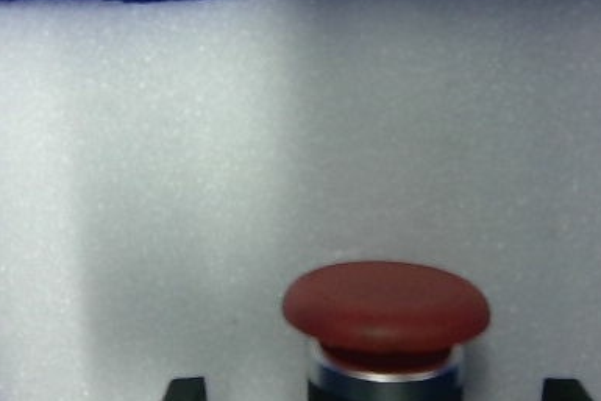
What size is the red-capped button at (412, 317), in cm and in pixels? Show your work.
Physical size ≈ 4.5 cm
Opposite edges: (282, 311), (487, 321)
Size in pixels = √((487 - 282)² + (321 - 311)²) = 205 px
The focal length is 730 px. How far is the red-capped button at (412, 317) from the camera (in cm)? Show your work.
Depth = focal length × physical size / size in pixels = 730 × 4.5 / 205 = 16.0 cm
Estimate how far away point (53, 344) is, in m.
0.192
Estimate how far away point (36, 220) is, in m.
0.190
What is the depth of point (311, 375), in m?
0.162
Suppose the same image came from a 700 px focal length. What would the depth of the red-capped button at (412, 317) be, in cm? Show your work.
Depth = focal length × physical size / size in pixels = 700 × 4.5 / 205 = 15.4 cm
